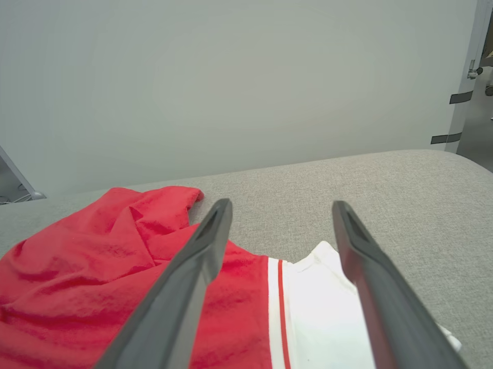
Is the surface at (52, 23) less than 31 centimetres out from the lens? Return a boolean. -> false
How far is the plain pale wall at (201, 77) from me, looking through this camera? A rough figure will do. Write numbers in words. -> fifty-five centimetres
Depth comparison between the surface at (98, 164) and the surface at (333, 169): which is farther? -> the surface at (98, 164)
What's the camera depth reading for the surface at (55, 83)? A rough figure will do. Write numbers in words. -> sixty-one centimetres
Which is at less depth: the surface at (175, 219) or the surface at (89, 255)? -> the surface at (89, 255)
